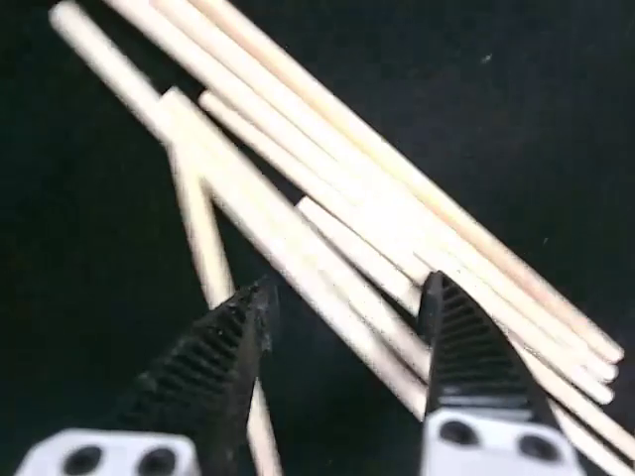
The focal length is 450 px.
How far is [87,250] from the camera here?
11.9 cm

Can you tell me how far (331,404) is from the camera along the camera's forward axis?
0.448 feet

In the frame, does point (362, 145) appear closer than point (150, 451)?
No

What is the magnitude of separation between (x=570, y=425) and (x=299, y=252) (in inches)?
4.21

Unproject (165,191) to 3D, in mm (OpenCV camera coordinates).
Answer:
(-38, -10, 117)

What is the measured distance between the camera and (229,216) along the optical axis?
0.120 meters

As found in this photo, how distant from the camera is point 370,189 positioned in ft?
0.398

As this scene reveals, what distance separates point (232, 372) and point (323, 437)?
59mm

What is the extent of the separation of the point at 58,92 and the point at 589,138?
138mm

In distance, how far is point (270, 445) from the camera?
138 millimetres

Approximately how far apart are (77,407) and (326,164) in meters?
0.097

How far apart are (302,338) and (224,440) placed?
0.047 metres

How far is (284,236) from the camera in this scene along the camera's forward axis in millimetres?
122

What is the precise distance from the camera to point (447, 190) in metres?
0.124

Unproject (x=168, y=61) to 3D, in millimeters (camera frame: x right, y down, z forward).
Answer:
(-35, -41, 109)

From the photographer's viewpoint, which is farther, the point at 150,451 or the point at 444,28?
the point at 444,28

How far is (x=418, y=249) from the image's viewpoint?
12.6cm

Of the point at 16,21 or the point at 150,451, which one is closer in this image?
the point at 150,451

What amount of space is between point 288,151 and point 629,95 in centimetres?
9.3

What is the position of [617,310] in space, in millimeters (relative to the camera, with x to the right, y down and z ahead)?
(94, 25, 139)

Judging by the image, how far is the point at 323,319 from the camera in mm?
129
